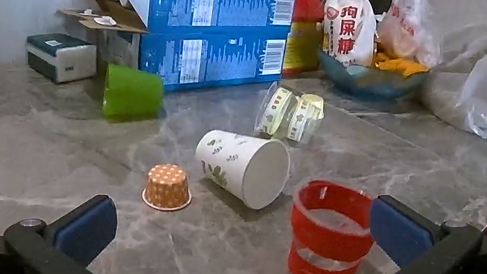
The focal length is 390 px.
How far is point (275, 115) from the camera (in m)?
0.509
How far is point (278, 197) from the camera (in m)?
0.405
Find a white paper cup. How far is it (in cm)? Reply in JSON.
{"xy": [249, 166], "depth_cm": 35.3}
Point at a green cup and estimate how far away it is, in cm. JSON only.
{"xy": [132, 95], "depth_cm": 53.0}
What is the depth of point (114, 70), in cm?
52.0
